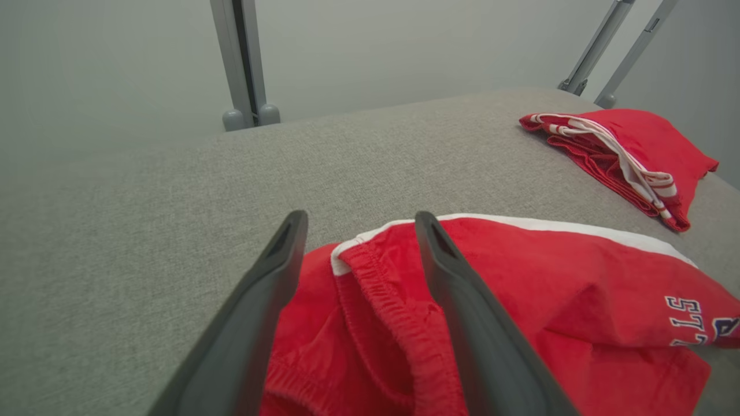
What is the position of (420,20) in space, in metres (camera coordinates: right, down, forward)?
(0.108, -0.375, 0.580)

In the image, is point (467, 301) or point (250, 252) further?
point (250, 252)

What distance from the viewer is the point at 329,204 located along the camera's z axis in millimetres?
228

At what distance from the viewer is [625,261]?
0.585 ft

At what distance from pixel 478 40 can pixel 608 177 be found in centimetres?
53.0

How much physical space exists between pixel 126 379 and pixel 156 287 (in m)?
0.051

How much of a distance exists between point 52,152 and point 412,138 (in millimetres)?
604

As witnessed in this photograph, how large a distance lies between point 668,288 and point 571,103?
0.392m

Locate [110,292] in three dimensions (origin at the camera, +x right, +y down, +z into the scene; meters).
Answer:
(-0.156, 0.056, 0.164)

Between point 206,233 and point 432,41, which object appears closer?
point 206,233

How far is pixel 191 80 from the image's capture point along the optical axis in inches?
18.74

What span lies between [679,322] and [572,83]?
104.1 centimetres

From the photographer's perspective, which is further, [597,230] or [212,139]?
[212,139]

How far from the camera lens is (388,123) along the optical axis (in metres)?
0.343

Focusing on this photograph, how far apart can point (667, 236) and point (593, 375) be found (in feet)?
0.617

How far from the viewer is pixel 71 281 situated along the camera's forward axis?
16.7cm

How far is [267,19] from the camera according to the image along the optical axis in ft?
1.534

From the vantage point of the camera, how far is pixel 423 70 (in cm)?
66.9

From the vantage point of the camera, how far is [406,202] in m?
0.238

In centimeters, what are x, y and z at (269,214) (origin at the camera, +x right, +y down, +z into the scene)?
(-7.6, 1.1, 21.7)

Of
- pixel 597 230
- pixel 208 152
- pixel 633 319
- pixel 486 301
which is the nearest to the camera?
pixel 486 301

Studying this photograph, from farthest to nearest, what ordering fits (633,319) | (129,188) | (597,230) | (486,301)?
(129,188) → (597,230) → (633,319) → (486,301)

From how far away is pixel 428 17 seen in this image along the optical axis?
1.908 ft
